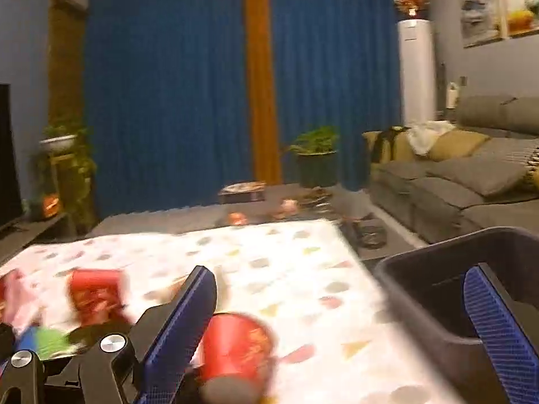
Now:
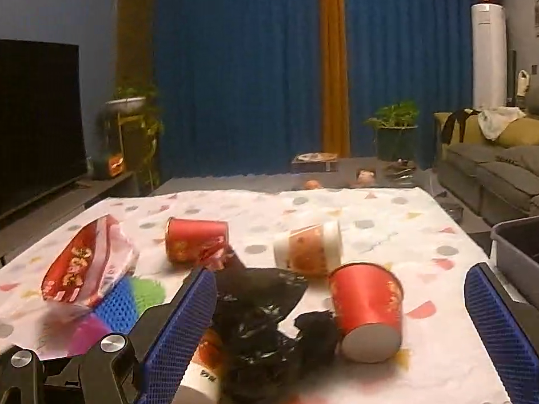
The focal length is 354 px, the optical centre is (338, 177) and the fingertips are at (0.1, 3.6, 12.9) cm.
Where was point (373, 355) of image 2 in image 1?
[237, 403]
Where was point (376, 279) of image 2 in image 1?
[236, 330]
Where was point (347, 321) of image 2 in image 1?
[206, 371]
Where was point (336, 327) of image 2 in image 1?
[196, 377]
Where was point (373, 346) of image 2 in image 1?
[233, 395]
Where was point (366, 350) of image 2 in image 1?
[228, 398]
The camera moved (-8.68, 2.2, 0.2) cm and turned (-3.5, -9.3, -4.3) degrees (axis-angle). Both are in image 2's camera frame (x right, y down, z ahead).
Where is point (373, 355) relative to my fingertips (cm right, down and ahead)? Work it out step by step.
Same point in image 1: (237, 403)
Lens distortion: too large to triangulate
Depth ≈ 27.1 cm
Right of the camera ≈ 3.0 cm
Down from the camera ≈ 15.0 cm
Offset = (right, down, depth) - fingertips = (3.0, 15.0, 27.1) - (0.1, 3.6, 12.9) = (2.9, 11.4, 14.2) cm
Between the fingers? no
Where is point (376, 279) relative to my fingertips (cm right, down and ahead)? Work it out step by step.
Same point in image 1: (236, 330)
Lens distortion: too large to triangulate
Depth ≈ 31.6 cm
Right of the camera ≈ 3.5 cm
Down from the camera ≈ 9.4 cm
Offset = (right, down, depth) - fingertips = (3.5, 9.4, 31.6) - (0.1, 3.6, 12.9) = (3.4, 5.8, 18.7) cm
Between the fingers? no
